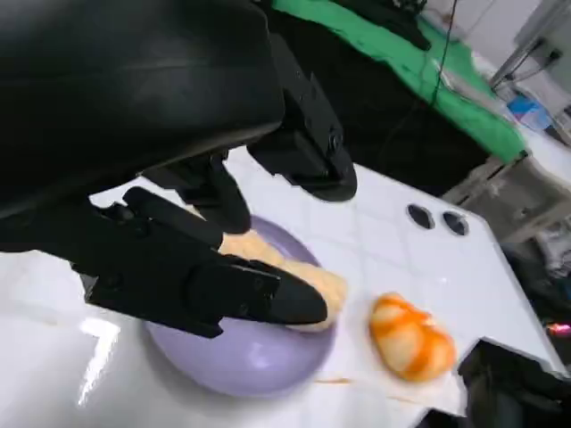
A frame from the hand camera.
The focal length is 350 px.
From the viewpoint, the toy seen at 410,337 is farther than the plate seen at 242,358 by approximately 5.4 cm.
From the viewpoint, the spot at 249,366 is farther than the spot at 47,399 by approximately 6.9 cm.
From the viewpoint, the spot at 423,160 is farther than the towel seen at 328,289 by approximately 59.2 cm.
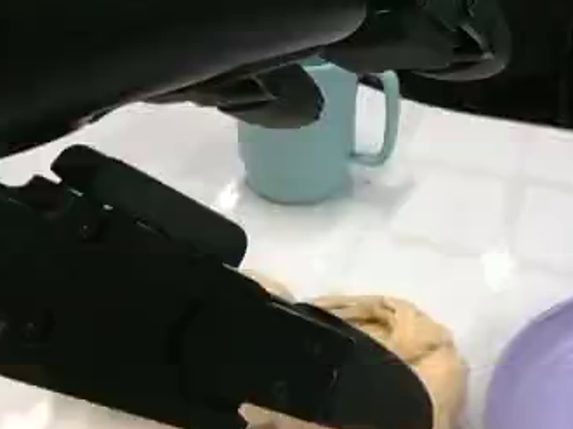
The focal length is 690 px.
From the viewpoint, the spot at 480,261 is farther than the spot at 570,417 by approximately 10.7 cm.
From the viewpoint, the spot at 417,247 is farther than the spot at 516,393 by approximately 11.0 cm.
